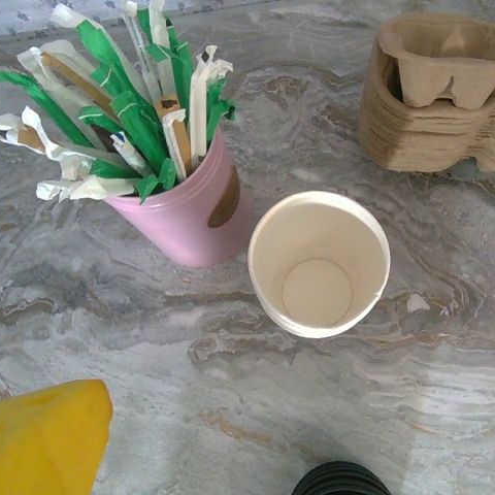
Prompt: After a horizontal flip of the picture, which one should I tell a viewer is the rightmost, the white paper cup @ (320, 248) or the pink cup @ (198, 221)?
Response: The pink cup

Prompt: Quick one: tapping the white paper cup @ (320, 248) to move it farther from the pink cup @ (198, 221). left or right side, as seen in the image?
Response: Left

